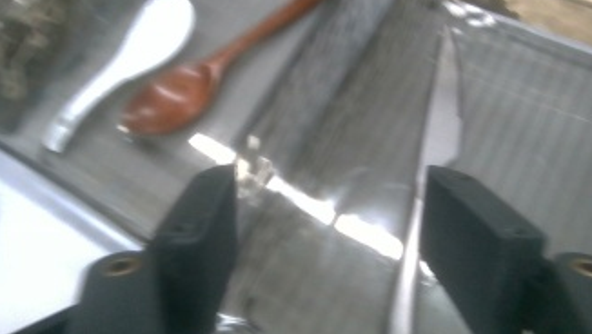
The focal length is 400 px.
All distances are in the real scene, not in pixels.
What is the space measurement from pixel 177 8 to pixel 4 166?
15.8cm

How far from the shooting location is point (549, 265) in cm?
6.7

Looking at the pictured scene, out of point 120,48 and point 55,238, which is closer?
point 55,238

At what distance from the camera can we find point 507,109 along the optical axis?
0.812 ft

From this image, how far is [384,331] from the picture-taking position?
205mm

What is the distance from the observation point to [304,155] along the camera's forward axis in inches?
9.72

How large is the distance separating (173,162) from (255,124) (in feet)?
0.190

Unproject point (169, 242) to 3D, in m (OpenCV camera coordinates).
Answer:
(-0.022, 0.013, 0.069)

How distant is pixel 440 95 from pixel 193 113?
158 millimetres

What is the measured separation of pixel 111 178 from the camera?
0.829 ft

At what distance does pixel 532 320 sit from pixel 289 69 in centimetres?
22.8

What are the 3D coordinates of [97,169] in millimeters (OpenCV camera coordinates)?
(-130, 2, 256)

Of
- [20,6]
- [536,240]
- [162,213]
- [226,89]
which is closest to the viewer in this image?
[536,240]

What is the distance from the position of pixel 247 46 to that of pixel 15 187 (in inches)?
7.09

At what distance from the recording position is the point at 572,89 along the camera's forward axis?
0.249 m

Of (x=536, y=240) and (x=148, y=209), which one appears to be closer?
(x=536, y=240)

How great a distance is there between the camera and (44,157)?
0.262 metres

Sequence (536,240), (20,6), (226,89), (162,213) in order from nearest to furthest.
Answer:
1. (536,240)
2. (162,213)
3. (226,89)
4. (20,6)

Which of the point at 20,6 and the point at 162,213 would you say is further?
the point at 20,6

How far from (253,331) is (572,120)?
227 millimetres

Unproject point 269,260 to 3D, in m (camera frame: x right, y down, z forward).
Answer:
(-0.015, 0.053, 0.224)

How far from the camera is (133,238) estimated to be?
0.777 ft

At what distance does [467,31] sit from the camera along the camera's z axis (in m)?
0.271
